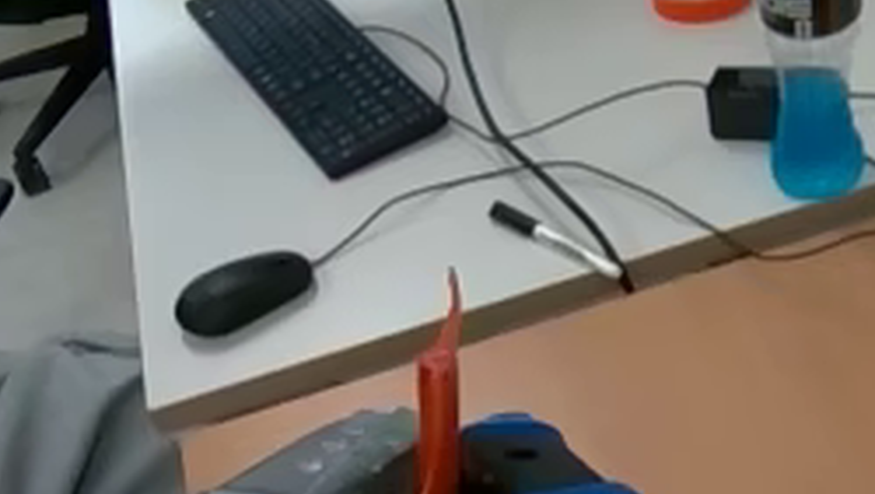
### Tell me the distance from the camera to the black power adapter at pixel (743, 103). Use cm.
106.2

